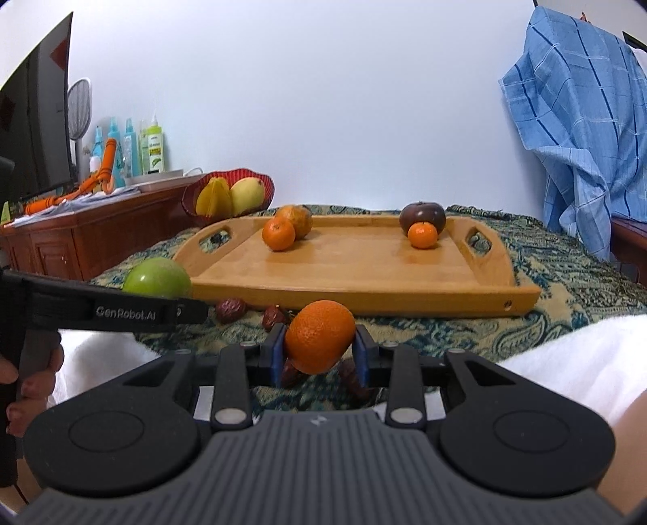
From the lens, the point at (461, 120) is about 69.7 cm away.
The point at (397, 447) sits 4.7 cm from the camera.
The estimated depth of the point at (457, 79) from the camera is 65.9 cm.
